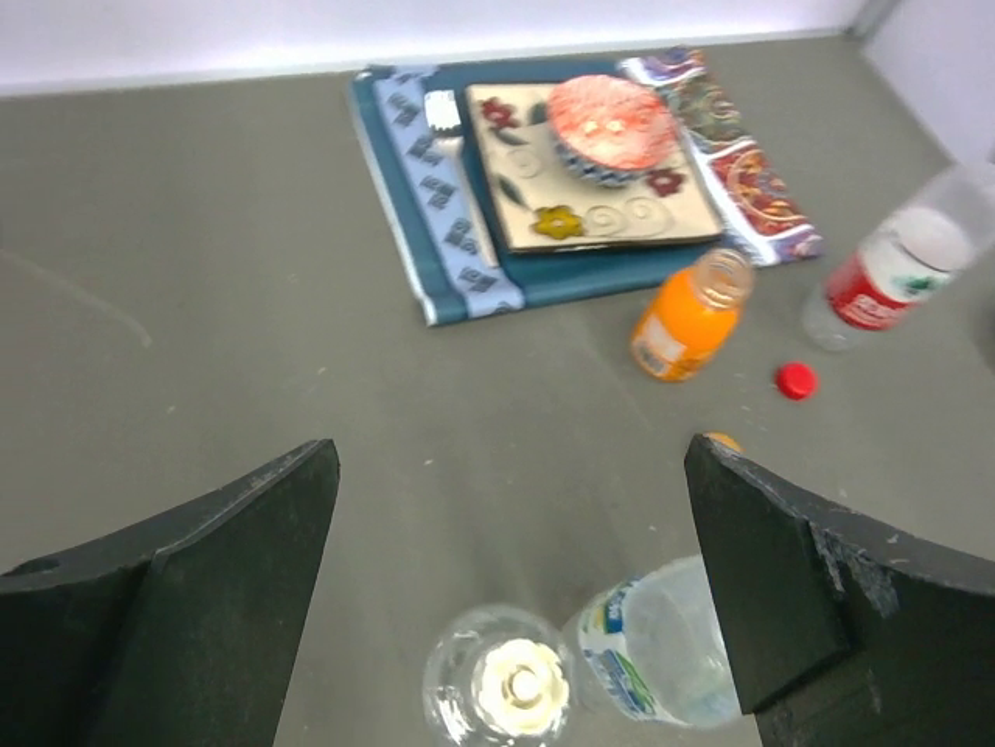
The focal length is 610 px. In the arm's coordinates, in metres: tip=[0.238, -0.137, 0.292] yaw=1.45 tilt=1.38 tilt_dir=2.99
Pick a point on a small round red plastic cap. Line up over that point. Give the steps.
Small round red plastic cap: pixel (796, 380)
Going straight down, the gripper lands at: (438, 613)
Gap right in the image ≈ 0.289 m
Gap up in the image ≈ 0.192 m
Image right, in the arm's axes = (cos(yaw), sin(yaw)) = (cos(1.45), sin(1.45)) = (0.121, 0.993)
Image up, in the arm's axes = (-sin(yaw), cos(yaw)) = (-0.993, 0.121)
Move = gap right * image right + gap up * image up = 0.289 * (0.121, 0.993) + 0.192 * (-0.993, 0.121) = (-0.156, 0.310) m
Target = tip + move = (0.238, -0.137) + (-0.156, 0.310) = (0.082, 0.173) m
Distance to move = sqrt((-0.156)^2 + 0.310^2) = 0.347 m
Lined up to begin with (within 0.02 m)? 0.347 >= 0.02, so no
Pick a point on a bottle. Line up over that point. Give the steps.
Bottle: pixel (941, 229)
Going straight down, the gripper lands at: (438, 613)
Gap right in the image ≈ 0.321 m
Gap up in the image ≈ 0.237 m
Image right, in the arm's axes = (cos(yaw), sin(yaw)) = (cos(1.45), sin(1.45)) = (0.121, 0.993)
Image up, in the arm's axes = (-sin(yaw), cos(yaw)) = (-0.993, 0.121)
Move = gap right * image right + gap up * image up = 0.321 * (0.121, 0.993) + 0.237 * (-0.993, 0.121) = (-0.197, 0.347) m
Target = tip + move = (0.238, -0.137) + (-0.197, 0.347) = (0.041, 0.210) m
Distance to move = sqrt((-0.197)^2 + 0.347^2) = 0.399 m
Lined up to begin with (within 0.02 m)? 0.399 >= 0.02, so no
